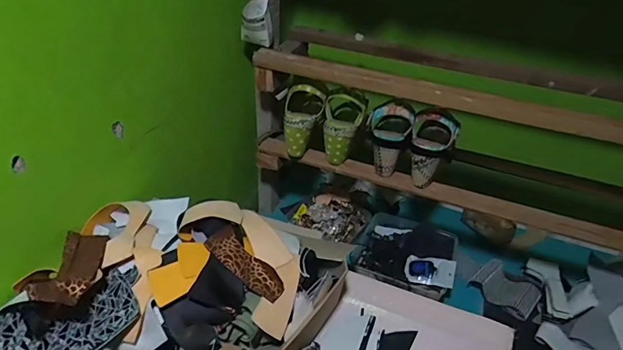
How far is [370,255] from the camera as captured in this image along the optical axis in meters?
0.928

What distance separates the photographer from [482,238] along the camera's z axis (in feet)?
3.645

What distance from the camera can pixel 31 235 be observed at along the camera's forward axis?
54.2 cm

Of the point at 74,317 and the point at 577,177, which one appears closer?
the point at 74,317

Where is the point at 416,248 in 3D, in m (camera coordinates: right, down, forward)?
(0.231, 0.161, 0.954)

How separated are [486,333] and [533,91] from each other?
0.450m

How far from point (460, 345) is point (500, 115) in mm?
384

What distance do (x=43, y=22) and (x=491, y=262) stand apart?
38.00 inches

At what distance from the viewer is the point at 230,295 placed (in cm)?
55.6

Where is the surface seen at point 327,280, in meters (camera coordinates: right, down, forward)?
(0.023, 0.151, 0.621)

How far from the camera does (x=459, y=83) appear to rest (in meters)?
0.887

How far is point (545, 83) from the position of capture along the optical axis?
2.621 ft

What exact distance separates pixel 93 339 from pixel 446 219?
0.879 m

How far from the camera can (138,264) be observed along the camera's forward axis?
22.63 inches

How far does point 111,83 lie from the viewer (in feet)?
1.990

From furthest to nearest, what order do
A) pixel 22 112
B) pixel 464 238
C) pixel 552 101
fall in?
pixel 464 238 > pixel 552 101 > pixel 22 112

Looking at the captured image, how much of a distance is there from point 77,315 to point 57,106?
0.272m

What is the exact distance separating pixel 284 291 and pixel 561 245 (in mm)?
816

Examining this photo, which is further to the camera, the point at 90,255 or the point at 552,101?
the point at 552,101

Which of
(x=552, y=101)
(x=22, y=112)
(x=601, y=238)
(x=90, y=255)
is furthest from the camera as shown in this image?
(x=552, y=101)

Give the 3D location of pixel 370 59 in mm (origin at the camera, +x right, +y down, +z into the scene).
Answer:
(128, -249, 932)

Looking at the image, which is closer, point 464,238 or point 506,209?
point 506,209

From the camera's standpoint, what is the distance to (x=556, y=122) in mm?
683
